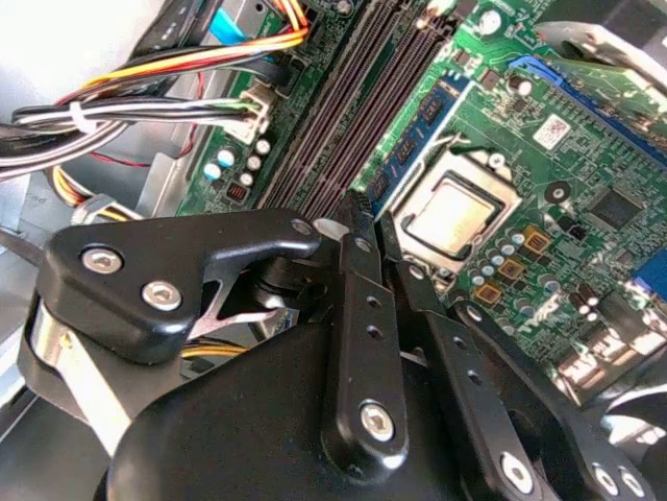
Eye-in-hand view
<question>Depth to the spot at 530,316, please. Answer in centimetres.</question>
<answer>23.4 cm.</answer>
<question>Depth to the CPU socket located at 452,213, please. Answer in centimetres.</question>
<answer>20.0 cm.</answer>
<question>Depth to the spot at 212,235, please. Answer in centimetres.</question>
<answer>9.5 cm.</answer>
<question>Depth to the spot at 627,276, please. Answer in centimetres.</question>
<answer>21.9 cm.</answer>
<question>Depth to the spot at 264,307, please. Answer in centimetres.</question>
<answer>11.2 cm.</answer>
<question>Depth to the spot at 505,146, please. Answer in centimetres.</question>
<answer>18.9 cm.</answer>
